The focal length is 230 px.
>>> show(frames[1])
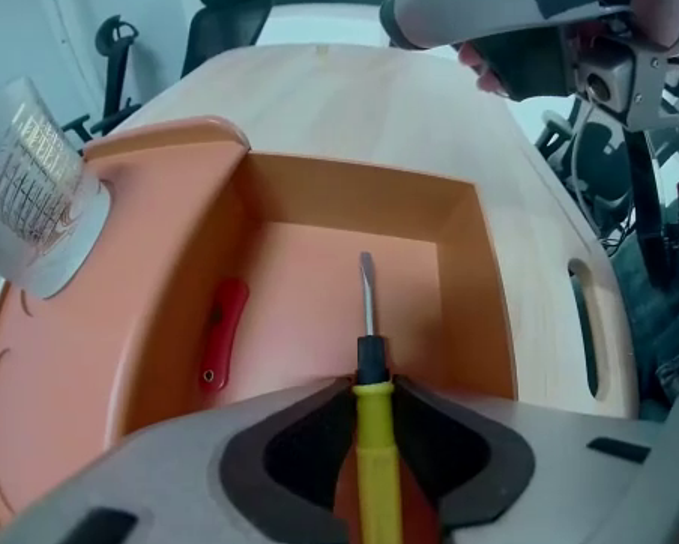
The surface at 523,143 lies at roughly 237 millimetres from the camera.
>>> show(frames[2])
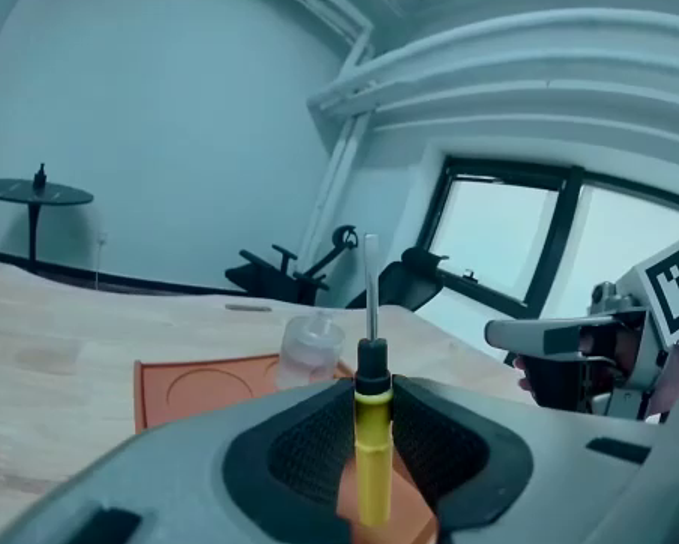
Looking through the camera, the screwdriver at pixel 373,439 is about 91 millimetres away.
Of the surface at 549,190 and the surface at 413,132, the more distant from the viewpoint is the surface at 413,132.
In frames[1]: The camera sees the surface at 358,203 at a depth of 129 millimetres.
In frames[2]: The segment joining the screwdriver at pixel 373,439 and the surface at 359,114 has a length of 2159 millimetres.
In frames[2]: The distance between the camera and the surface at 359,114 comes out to 1707 millimetres.
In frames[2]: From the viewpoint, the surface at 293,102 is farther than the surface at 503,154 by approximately 644 millimetres.
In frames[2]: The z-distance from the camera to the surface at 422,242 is 1621 millimetres.
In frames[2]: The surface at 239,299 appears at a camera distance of 574 millimetres.
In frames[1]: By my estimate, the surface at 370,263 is 140 millimetres from the camera.
